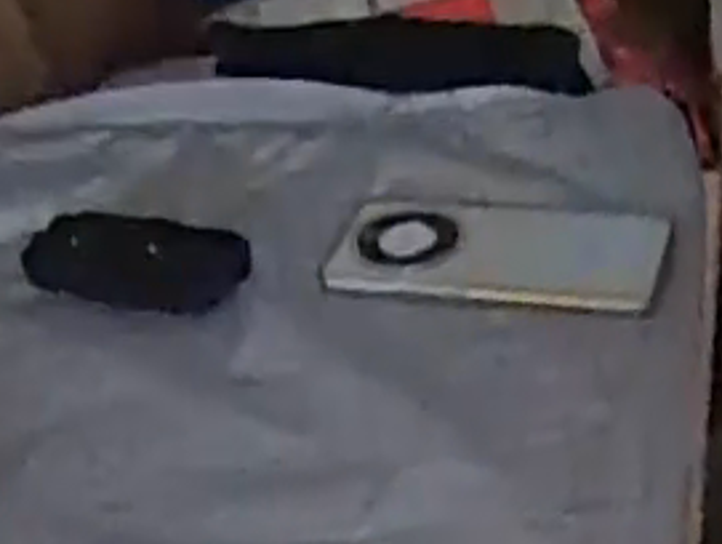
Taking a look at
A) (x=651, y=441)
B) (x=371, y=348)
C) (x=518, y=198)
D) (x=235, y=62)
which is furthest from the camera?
(x=235, y=62)

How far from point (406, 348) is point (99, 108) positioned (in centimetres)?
31.9

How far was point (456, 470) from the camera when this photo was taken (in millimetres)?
615

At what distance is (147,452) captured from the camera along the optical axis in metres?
0.651

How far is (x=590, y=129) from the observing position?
0.798 m

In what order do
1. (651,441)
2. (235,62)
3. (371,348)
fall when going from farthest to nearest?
(235,62) → (371,348) → (651,441)

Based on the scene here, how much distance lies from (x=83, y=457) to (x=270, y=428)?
7.8 cm

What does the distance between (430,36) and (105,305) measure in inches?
23.14

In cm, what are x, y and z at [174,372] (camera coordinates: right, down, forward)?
(-8.2, 4.4, 69.0)

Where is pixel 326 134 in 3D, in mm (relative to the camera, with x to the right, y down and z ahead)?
(-19, -76, 849)

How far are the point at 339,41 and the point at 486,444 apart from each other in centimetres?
69.6

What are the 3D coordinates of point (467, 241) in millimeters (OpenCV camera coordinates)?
(52, -15, 749)

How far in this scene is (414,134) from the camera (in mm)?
830

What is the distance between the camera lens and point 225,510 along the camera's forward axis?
0.619 m

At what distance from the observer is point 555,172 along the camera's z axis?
2.577 ft

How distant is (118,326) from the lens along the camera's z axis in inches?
28.31

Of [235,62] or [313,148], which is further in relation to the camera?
[235,62]

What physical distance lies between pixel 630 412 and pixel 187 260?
23.5 cm

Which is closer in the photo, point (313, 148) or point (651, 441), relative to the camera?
point (651, 441)

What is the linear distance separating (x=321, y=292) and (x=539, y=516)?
0.179m

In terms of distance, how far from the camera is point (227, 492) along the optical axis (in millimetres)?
626

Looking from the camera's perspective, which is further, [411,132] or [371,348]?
[411,132]

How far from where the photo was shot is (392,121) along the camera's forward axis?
0.854 metres
